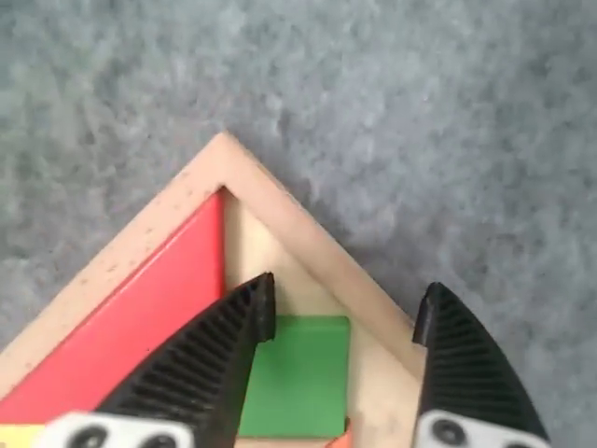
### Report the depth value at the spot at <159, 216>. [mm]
The spot at <159, 216> sits about 112 millimeters away.

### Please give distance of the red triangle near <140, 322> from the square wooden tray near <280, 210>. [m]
About 0.050 meters, straight-line.

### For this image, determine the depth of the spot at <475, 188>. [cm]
Close to 12.1 centimeters.

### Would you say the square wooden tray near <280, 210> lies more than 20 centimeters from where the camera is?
no

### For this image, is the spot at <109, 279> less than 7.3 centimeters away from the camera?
no

